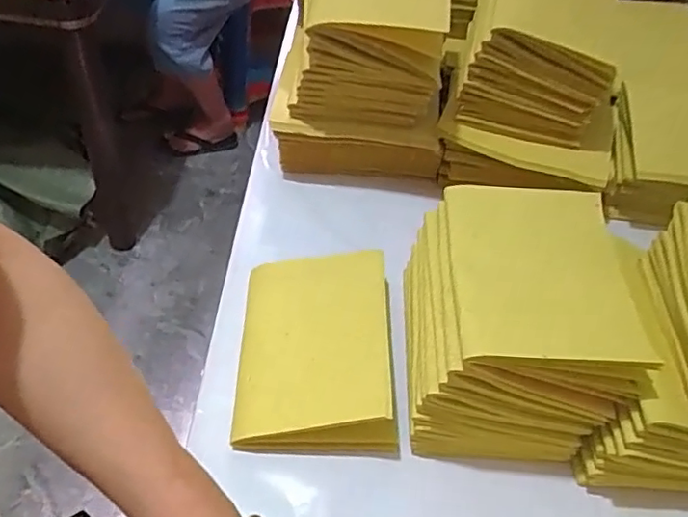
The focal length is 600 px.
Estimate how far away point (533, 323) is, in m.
0.370
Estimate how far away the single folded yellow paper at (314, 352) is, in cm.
45.7
